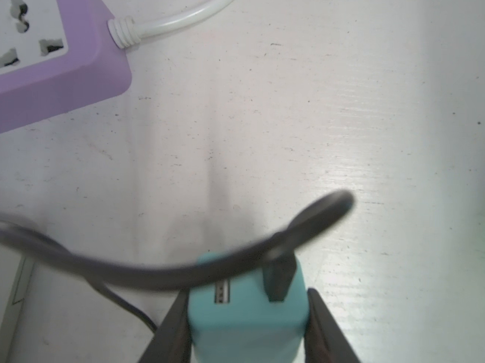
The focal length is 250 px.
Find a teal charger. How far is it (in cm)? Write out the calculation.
Position in the image: (246, 328)
Opposite edges: (190, 329), (309, 309)
Apparent size = sqrt((309 - 190)**2 + (329 - 309)**2) = 121 px
Physical size ~ 3.7 cm
Depth = focal length * physical size / apparent size = 250 * 3.7 / 121 = 7.6 cm
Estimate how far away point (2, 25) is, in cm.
11.0
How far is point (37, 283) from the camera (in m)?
0.12
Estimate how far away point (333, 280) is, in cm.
12.9
